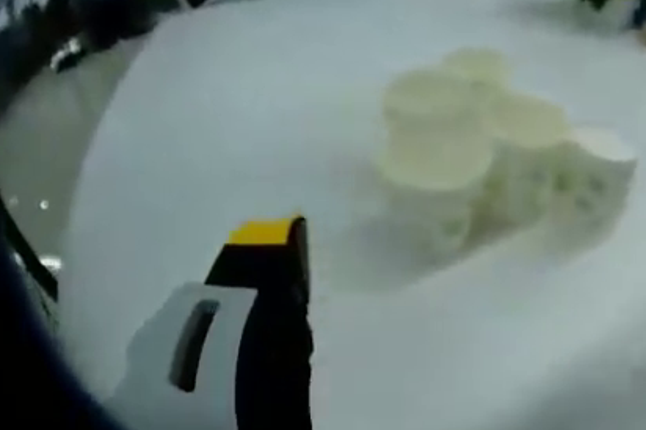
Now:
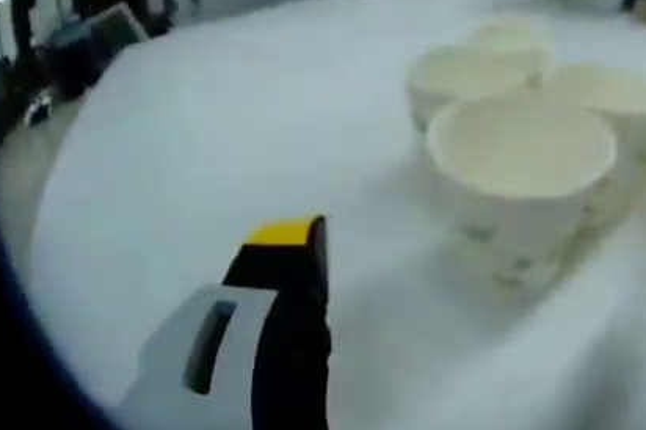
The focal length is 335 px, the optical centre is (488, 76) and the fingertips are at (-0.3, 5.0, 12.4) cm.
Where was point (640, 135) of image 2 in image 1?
[528, 165]
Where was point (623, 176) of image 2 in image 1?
[515, 196]
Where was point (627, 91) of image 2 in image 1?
[538, 126]
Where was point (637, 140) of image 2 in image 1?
[526, 168]
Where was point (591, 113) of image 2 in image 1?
[493, 142]
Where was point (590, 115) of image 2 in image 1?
[490, 143]
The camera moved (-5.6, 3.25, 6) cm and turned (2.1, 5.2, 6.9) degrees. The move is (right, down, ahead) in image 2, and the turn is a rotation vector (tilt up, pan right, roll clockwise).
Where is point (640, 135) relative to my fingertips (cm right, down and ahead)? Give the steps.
Match in image 1: (528, 165)
Lens distortion: too large to triangulate
Depth ≈ 14.7 cm
Right of the camera ≈ 7.3 cm
Down from the camera ≈ 2.8 cm
From the fingertips = (right, down, depth) − fingertips = (7.3, 2.8, 14.7) − (-0.3, 5.0, 12.4) = (7.6, -2.2, 2.3) cm
Between the fingers? no
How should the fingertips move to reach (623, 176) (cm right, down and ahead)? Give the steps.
Match in image 1: (515, 196)
Lens distortion: too large to triangulate
Depth ≈ 16.1 cm
Right of the camera ≈ 7.1 cm
Down from the camera ≈ 5.2 cm
From the fingertips = (right, down, depth) − fingertips = (7.1, 5.2, 16.1) − (-0.3, 5.0, 12.4) = (7.4, 0.2, 3.7) cm
Between the fingers? no
